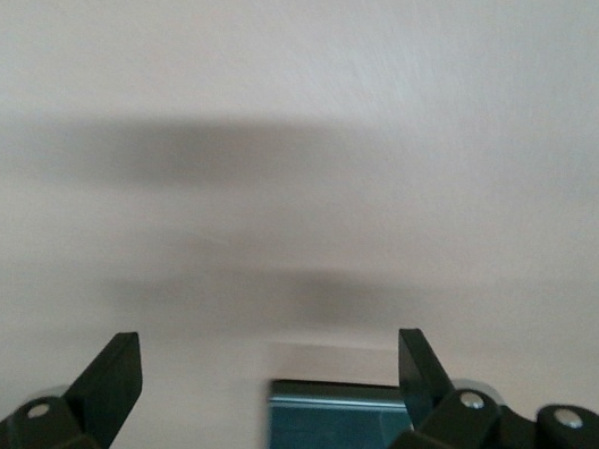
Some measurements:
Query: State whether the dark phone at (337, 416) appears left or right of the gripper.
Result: Right
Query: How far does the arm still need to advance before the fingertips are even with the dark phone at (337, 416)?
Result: 1.7 inches
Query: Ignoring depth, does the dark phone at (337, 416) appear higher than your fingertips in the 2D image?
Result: No
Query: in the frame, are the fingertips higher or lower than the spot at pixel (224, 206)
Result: Lower
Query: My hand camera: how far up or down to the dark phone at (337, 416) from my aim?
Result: Down 2.5 inches
